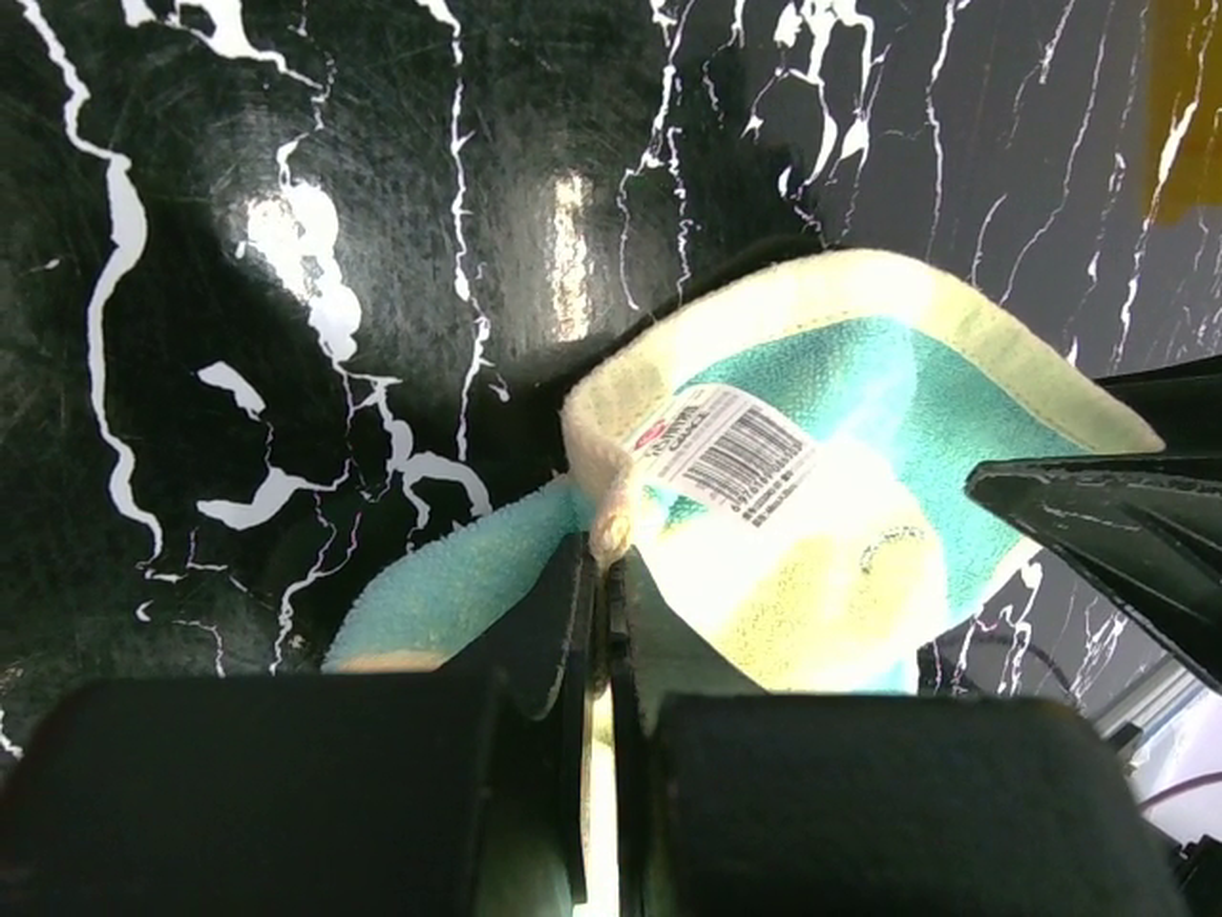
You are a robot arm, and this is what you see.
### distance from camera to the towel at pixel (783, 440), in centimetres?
19.1 centimetres

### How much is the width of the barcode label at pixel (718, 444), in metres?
0.029 metres

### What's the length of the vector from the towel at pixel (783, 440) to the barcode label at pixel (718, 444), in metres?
0.020 metres

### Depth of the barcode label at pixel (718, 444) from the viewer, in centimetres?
18.2 centimetres

